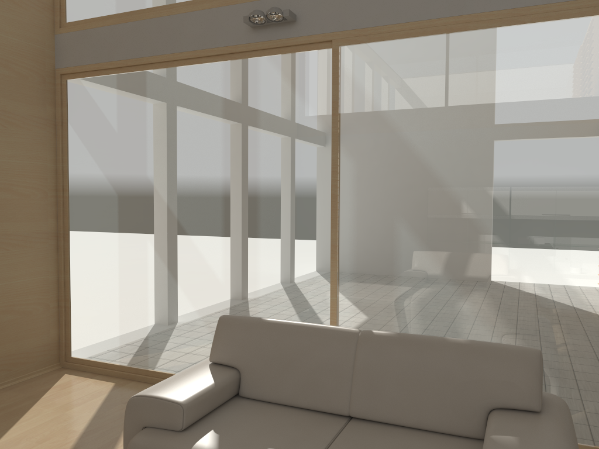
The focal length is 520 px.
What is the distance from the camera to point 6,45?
13.8 feet

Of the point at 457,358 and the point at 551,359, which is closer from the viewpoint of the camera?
the point at 457,358

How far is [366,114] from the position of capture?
3.51 m

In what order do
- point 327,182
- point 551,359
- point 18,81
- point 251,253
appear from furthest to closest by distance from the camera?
point 18,81 → point 251,253 → point 327,182 → point 551,359

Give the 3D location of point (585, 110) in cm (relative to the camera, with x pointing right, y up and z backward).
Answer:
(165, 66, -299)

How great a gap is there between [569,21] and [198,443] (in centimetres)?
305

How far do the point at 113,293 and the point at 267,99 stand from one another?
216 cm

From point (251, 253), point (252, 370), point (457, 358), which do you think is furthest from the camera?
point (251, 253)

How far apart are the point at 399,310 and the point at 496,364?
1.06 m

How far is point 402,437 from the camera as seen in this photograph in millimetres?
2435

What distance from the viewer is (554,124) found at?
3.06 metres

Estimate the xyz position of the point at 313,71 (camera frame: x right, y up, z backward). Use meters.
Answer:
(0.10, 1.09, -3.68)

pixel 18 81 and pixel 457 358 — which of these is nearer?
pixel 457 358

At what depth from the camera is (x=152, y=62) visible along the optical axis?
4.20 metres

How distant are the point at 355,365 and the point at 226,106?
2.25 meters

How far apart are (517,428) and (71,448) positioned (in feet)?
8.49

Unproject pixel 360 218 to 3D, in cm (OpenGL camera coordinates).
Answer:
(42, 4, -356)

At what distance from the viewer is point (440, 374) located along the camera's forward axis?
99.4 inches

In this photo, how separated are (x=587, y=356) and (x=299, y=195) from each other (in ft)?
6.82

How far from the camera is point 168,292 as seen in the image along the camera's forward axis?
4.26 meters

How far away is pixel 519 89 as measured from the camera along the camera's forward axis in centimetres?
313

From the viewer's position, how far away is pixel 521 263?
3.16m

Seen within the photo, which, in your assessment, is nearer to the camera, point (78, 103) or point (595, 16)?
point (595, 16)
